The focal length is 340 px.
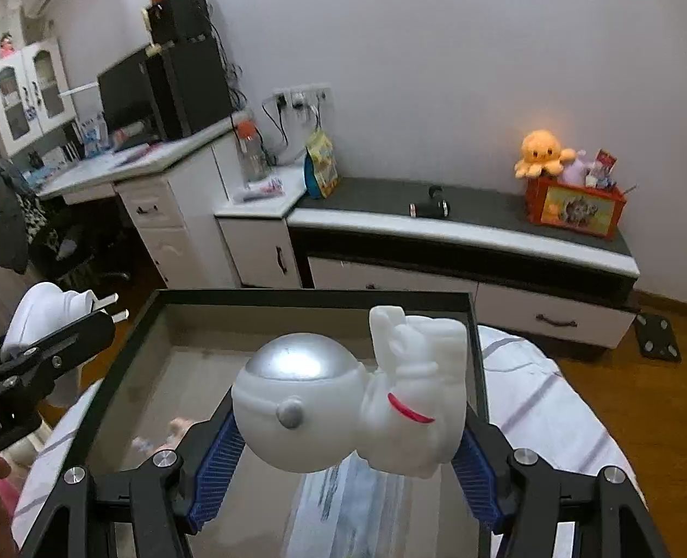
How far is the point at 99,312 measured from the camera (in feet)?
0.41

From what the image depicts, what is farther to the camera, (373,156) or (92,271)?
(92,271)

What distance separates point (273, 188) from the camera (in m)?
1.18

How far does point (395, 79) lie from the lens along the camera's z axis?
1019 mm

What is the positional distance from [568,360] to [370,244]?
0.83 metres

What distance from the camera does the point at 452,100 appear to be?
39.41 inches

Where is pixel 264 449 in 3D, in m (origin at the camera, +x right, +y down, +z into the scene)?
(-0.021, 0.044, 0.079)

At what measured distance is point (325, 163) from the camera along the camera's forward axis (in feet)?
3.86

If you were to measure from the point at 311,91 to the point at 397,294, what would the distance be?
1.17 metres

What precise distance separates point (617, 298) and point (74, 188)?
215.2 centimetres

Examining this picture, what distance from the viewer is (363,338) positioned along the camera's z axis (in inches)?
10.67

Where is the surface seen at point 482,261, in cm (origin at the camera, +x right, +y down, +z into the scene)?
(41.9, -5.8, 95.0)

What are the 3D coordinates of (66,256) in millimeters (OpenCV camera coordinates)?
(-1425, -153, 1289)

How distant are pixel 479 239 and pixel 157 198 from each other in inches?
40.76

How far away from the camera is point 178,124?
1018mm

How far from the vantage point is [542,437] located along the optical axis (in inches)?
7.43

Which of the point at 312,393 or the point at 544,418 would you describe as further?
the point at 544,418

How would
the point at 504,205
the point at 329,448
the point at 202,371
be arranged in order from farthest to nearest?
the point at 504,205 > the point at 202,371 > the point at 329,448

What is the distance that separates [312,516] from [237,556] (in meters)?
0.07

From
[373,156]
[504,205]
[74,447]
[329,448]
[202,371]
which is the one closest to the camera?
[329,448]

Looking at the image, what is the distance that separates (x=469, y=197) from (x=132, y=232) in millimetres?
2122

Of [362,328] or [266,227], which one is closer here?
[362,328]

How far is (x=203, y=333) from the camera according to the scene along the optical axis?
0.30 m
